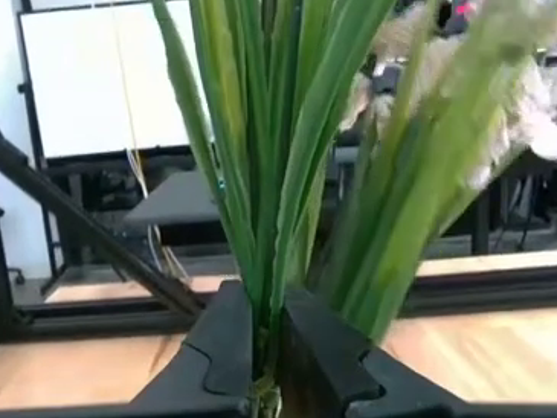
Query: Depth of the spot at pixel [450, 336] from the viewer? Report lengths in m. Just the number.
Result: 0.497
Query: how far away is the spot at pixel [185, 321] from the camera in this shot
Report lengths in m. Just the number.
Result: 0.526
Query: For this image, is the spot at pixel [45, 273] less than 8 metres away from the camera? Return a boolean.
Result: True
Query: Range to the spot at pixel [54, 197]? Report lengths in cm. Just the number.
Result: 49.8
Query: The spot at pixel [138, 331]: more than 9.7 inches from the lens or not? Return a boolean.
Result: True
